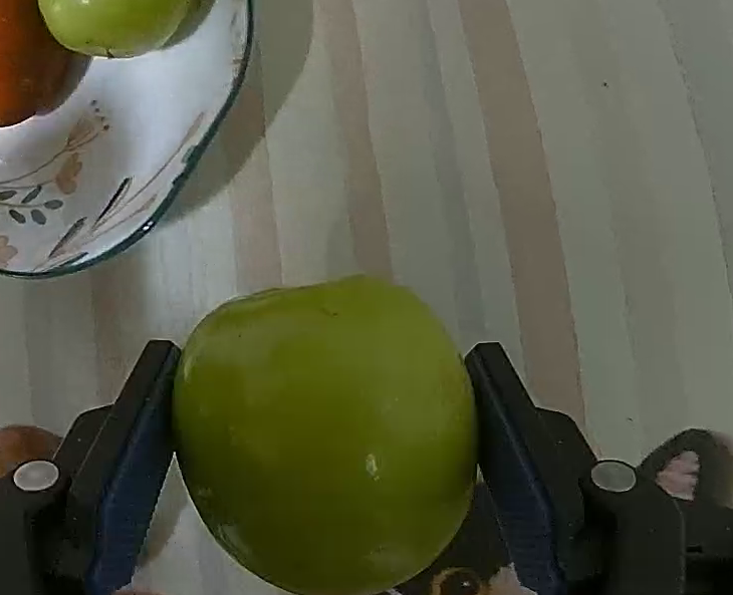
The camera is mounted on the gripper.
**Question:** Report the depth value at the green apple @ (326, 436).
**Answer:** About 9.0 centimeters

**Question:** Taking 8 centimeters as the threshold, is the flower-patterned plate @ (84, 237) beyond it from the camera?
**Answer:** Yes

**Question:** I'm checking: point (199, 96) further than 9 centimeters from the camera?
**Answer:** Yes

